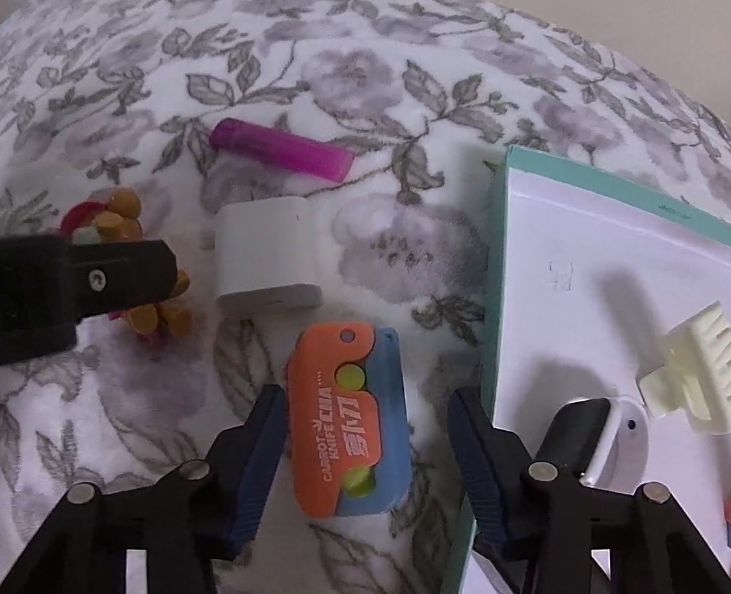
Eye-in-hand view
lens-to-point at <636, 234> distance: 189 mm
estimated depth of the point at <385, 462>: 126 mm
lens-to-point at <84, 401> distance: 144 mm
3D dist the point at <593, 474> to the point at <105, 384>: 196 mm
